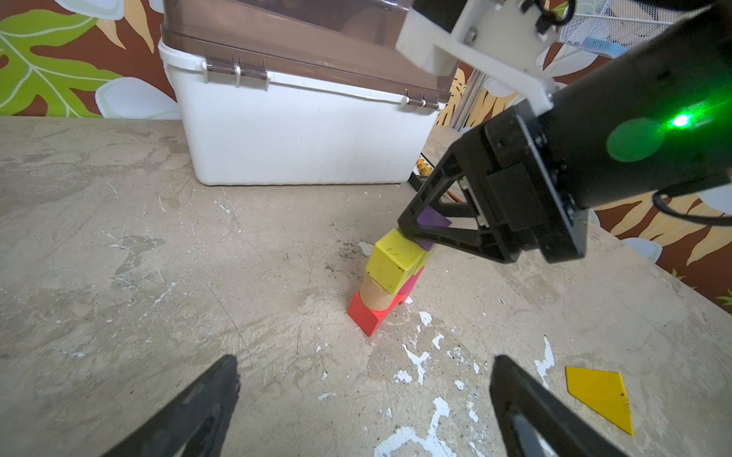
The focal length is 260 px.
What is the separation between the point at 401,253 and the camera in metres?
0.183

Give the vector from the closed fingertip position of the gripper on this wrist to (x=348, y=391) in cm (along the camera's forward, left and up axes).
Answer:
(10.0, 1.1, -6.7)

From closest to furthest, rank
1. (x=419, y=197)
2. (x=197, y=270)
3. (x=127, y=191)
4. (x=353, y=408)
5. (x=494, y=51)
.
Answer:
1. (x=494, y=51)
2. (x=419, y=197)
3. (x=353, y=408)
4. (x=197, y=270)
5. (x=127, y=191)

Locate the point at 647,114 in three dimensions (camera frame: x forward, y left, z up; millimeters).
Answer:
(93, -103, 38)

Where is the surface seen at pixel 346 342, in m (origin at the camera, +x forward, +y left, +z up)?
(0.221, 0.015, -0.094)

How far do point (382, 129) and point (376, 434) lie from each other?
304 mm

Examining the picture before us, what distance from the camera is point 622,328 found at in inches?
13.10

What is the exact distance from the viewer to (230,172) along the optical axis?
30.2cm

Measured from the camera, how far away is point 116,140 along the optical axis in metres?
0.327

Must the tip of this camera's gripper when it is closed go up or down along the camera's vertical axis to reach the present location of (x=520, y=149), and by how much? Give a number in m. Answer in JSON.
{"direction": "up", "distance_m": 0.080}

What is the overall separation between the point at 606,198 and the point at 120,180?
411 millimetres

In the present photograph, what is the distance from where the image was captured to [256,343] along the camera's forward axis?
20.0 centimetres

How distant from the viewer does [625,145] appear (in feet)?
0.325

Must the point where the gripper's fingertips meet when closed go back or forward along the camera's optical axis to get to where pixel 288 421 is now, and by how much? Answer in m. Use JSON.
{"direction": "forward", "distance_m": 0.078}

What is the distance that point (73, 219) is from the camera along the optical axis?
0.761 ft

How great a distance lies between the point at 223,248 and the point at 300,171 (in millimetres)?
132

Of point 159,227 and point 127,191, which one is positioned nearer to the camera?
point 159,227

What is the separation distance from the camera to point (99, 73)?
354 millimetres

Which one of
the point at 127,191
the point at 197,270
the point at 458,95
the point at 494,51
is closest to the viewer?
the point at 494,51

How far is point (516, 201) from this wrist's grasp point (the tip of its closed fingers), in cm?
9.2

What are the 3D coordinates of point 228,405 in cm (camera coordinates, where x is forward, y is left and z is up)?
(8.8, 4.7, -5.8)

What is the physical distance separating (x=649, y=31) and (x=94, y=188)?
90.2 centimetres

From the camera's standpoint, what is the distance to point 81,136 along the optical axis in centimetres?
31.4

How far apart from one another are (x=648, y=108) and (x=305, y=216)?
0.946ft

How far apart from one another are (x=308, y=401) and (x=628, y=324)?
1.396 feet

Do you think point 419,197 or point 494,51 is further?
point 419,197

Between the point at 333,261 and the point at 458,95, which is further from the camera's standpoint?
the point at 458,95
